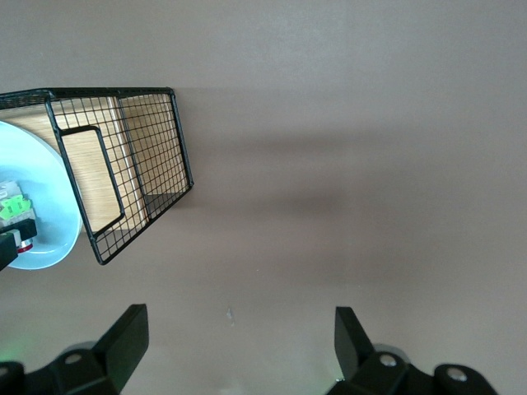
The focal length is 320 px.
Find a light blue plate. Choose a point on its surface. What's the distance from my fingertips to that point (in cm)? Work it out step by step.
Where the fingertips would meet: pixel (244, 314), depth ≈ 16.4 cm
Light blue plate: pixel (30, 162), depth ≈ 36.5 cm
Ahead = object depth − fingertip depth = 36.5 − 16.4 = 20.1 cm
Right of the fingertips ≈ -26.2 cm
Down from the fingertips ≈ -10.2 cm
Straight-line distance = √(ahead² + right² + down²) = √(20.1² + (-26.2)² + (-10.2)²) = 34.6 cm
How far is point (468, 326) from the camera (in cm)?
55.1
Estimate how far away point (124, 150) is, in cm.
35.0
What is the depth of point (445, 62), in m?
0.417
